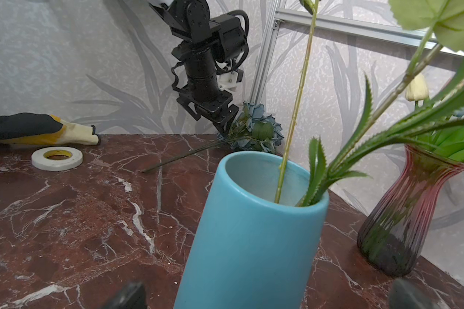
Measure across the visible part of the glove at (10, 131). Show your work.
Real span ≈ 5.4 cm
Endpoints: (10, 115), (10, 146)
Apparent span = 146 − 115 = 31 px
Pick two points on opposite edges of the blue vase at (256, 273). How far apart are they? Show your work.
Real span ≈ 7.2 cm
Endpoints: (189, 253), (305, 288)
Apparent span = √((305 − 189)² + (288 − 253)²) = 121 px
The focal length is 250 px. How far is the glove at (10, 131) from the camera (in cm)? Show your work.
Distance = focal length × real span ÷ apparent span = 250 × 5.4 ÷ 31 = 43.5 cm
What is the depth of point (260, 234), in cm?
12.6
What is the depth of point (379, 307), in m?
0.37
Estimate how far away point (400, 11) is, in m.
0.15
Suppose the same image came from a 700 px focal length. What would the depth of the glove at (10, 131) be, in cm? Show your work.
Distance = focal length × real span ÷ apparent span = 700 × 5.4 ÷ 31 = 121.9 cm
